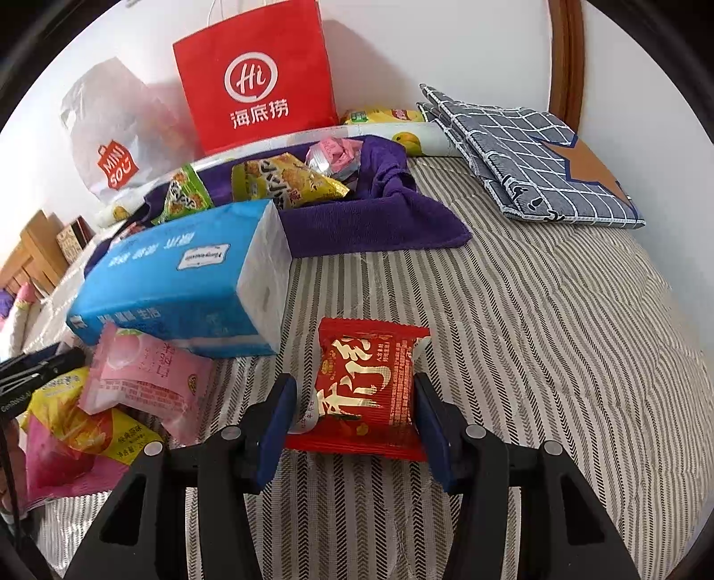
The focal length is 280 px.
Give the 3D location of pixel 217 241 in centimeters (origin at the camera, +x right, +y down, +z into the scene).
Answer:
(-6.8, -3.4, 12.3)

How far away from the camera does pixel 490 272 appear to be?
0.173 meters

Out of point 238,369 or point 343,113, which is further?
point 343,113

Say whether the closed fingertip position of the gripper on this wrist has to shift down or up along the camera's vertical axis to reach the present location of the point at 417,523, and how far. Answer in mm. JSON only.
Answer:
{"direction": "down", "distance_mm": 50}

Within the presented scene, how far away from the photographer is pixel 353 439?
0.316ft

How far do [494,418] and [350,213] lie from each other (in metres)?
0.150

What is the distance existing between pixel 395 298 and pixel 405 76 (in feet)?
1.508

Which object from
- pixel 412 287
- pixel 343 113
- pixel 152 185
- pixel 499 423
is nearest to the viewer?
pixel 499 423

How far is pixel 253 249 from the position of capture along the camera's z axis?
122mm

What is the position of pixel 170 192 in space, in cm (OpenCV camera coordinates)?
(-20.8, -13.5, 24.3)

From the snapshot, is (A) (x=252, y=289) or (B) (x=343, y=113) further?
(B) (x=343, y=113)

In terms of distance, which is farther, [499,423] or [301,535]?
[499,423]

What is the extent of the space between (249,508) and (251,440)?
5.7 centimetres

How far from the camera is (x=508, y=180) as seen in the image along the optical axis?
0.202 meters

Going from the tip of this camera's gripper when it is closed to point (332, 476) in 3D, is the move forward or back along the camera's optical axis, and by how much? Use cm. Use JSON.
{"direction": "back", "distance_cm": 2.7}

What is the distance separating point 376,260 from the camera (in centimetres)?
19.0

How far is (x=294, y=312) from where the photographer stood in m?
0.167

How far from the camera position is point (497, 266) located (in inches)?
6.97

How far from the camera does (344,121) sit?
1.168 ft

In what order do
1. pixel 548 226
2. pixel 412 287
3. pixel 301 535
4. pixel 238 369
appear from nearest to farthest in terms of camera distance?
pixel 301 535, pixel 238 369, pixel 412 287, pixel 548 226

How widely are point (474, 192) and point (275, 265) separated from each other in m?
0.226

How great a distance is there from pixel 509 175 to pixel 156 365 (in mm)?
301

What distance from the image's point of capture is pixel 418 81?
361 mm

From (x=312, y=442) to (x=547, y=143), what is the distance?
0.470 meters

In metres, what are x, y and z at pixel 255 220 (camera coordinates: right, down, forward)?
(-0.052, -0.048, 0.136)

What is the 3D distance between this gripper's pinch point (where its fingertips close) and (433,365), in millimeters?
41

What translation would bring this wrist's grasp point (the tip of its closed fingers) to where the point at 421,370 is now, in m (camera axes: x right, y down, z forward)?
(0.033, -0.006, 0.003)
